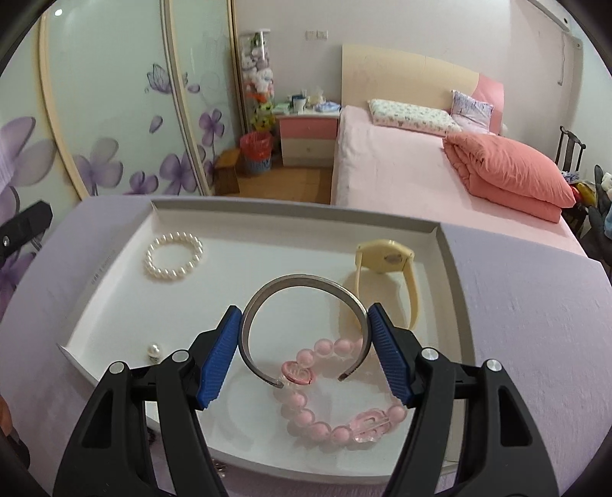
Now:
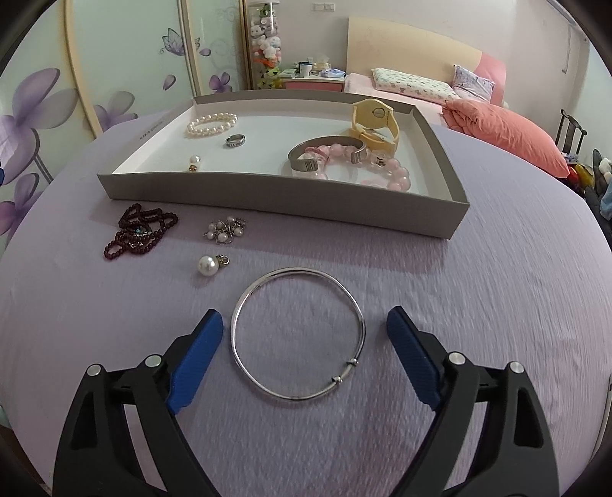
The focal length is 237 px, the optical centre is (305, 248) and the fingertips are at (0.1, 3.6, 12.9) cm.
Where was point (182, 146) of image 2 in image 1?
[139, 295]
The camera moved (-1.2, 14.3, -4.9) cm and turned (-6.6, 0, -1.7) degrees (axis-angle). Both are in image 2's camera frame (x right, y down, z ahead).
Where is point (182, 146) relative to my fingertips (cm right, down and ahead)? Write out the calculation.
Same point in image 1: (139, 295)
Lens distortion: too large to triangulate
Depth by eye ≈ 24.0 cm
Right of the camera ≈ -15.0 cm
Down from the camera ≈ -12.4 cm
Offset = (right, down, depth) - fingertips = (-15.0, -12.4, 24.0) - (0.1, 3.6, 12.9) = (-15.1, -16.0, 11.1) cm
Between the fingers? no
